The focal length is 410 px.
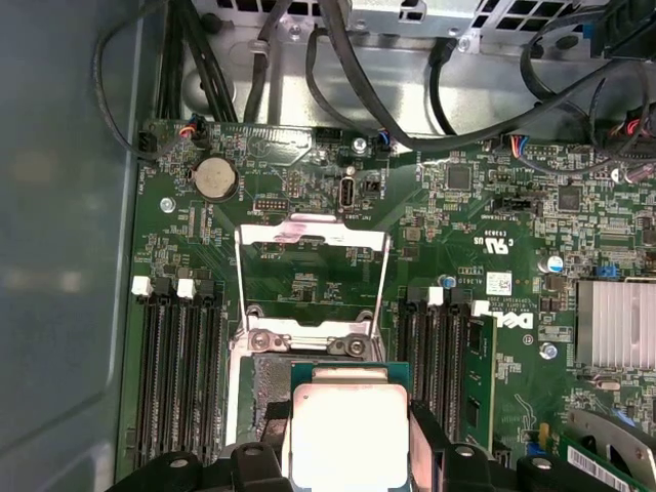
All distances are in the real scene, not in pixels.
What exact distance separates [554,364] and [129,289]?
0.215 m

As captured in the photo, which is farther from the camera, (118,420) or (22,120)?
(118,420)

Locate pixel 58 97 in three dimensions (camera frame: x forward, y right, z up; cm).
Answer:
(14.5, -9.6, 5.5)

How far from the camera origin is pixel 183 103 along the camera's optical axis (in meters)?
0.223

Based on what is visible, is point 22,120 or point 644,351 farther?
point 644,351

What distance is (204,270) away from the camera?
0.201 m

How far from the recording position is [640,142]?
8.10 inches

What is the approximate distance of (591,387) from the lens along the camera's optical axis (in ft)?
0.665

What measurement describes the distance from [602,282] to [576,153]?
0.223ft

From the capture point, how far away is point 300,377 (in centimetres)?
15.1

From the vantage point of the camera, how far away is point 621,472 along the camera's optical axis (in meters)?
0.145

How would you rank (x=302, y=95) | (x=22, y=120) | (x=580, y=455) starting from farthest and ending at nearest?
(x=302, y=95), (x=580, y=455), (x=22, y=120)

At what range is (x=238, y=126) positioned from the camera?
206 millimetres

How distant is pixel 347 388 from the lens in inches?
5.82

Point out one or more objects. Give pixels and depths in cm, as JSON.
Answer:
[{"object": "socket", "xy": [269, 378], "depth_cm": 19.5}, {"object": "cpu", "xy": [350, 436], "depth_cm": 14.3}, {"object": "green memory stick", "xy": [479, 363], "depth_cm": 18.1}]

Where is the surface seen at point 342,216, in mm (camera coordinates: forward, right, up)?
(204, 8, 17)

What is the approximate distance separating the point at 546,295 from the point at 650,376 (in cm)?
6.6

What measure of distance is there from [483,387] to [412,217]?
86mm
